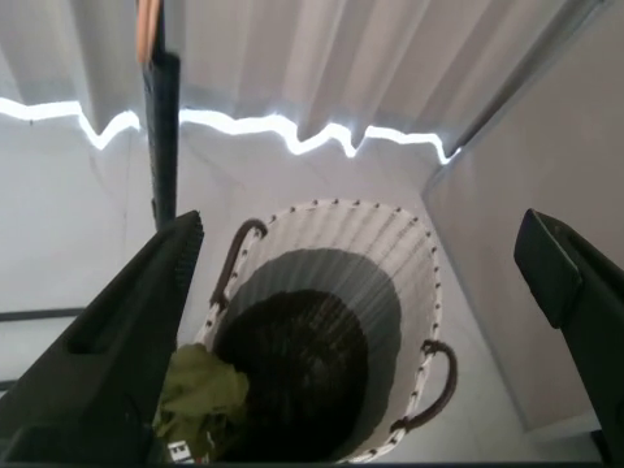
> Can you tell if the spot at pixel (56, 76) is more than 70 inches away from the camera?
no
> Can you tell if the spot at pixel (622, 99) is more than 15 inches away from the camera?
yes
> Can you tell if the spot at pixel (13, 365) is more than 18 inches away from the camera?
yes
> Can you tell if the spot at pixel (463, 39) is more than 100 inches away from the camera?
no
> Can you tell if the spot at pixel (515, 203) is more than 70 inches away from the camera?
no
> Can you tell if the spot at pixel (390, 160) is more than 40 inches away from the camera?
yes
